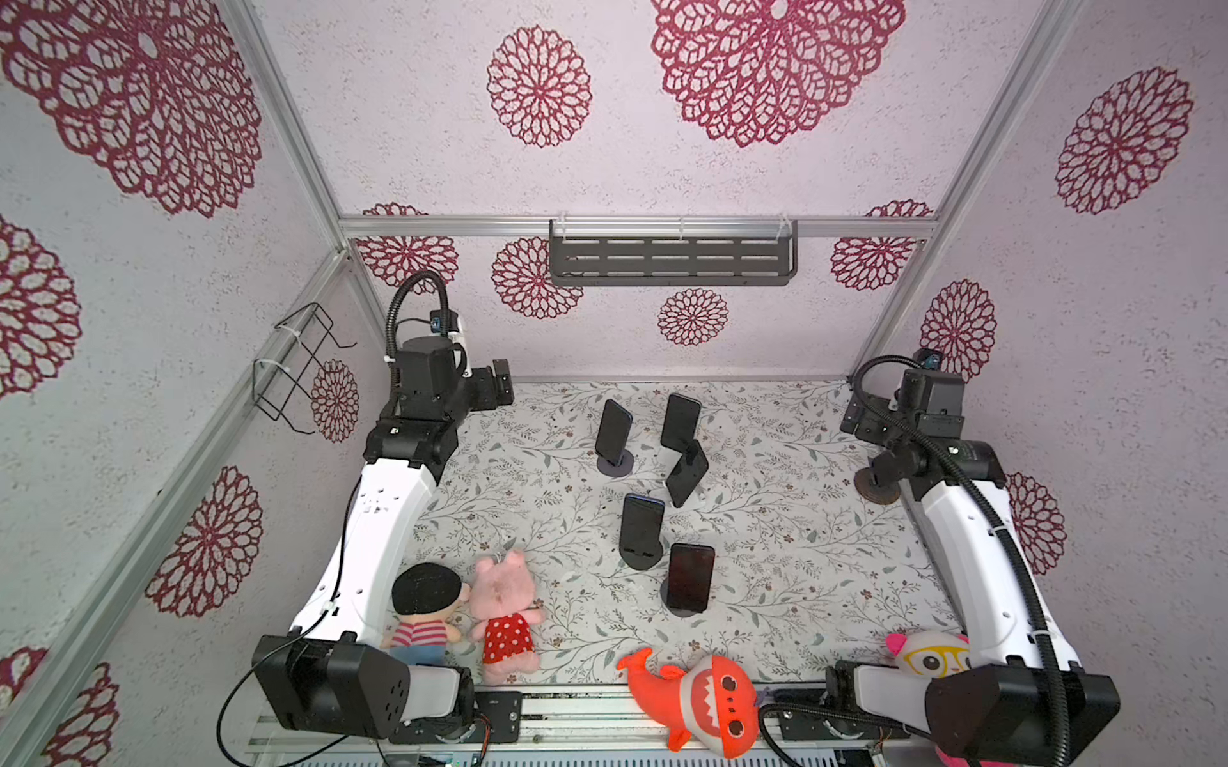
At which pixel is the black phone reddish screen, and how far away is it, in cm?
(689, 580), 79.5 cm
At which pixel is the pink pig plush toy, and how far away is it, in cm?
(503, 586), 81.7 cm
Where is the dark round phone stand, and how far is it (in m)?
(684, 613), 0.846 m
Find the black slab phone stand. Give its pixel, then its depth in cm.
(638, 548), 88.9 cm
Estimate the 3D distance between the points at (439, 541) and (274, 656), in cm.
57.7
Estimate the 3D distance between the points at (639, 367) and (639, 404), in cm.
12.8
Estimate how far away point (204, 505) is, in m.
0.657
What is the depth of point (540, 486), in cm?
103.6
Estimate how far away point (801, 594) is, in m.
0.885
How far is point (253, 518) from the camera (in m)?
0.750
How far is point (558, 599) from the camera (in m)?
0.882
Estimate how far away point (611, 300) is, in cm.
111.0
